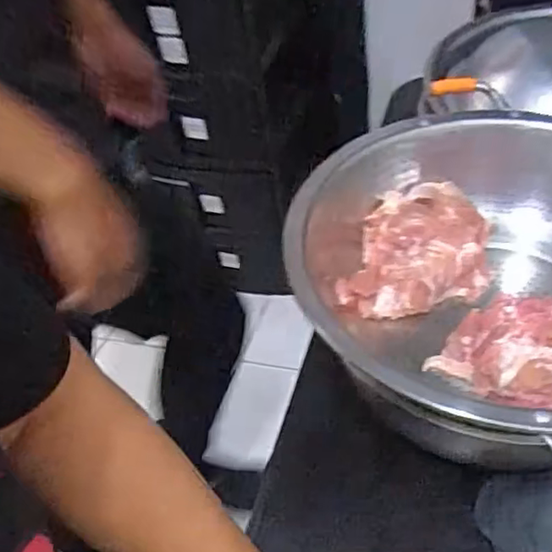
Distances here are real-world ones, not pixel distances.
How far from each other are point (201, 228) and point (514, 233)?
1112mm

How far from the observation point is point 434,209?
0.622 meters

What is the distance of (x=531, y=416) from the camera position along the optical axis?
35.5 cm

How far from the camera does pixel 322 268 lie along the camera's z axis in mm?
631

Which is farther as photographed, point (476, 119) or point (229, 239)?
point (229, 239)

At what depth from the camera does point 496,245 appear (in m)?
0.636

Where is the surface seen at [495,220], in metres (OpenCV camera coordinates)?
(0.237, -0.059, 0.639)

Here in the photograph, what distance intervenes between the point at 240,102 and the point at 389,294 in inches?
35.35

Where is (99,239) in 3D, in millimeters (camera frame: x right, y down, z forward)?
(-156, -29, 581)

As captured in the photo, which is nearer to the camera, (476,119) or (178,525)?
(178,525)

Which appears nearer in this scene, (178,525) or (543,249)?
(178,525)

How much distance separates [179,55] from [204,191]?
317 mm

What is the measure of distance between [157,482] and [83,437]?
0.049 metres

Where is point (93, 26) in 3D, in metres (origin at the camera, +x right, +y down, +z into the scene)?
(-0.258, -0.353, 0.993)

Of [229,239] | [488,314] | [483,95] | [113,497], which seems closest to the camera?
[113,497]

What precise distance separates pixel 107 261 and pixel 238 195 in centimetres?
94.9

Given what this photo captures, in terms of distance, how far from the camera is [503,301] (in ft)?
1.780

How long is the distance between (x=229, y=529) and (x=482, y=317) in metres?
0.300

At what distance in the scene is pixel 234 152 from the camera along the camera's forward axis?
145.2 cm

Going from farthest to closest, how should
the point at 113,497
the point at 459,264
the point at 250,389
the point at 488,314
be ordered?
the point at 250,389, the point at 459,264, the point at 488,314, the point at 113,497

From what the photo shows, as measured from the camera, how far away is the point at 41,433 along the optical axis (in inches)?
13.09

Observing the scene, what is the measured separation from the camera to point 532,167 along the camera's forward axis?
0.620 meters

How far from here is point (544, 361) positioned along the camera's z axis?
460 mm
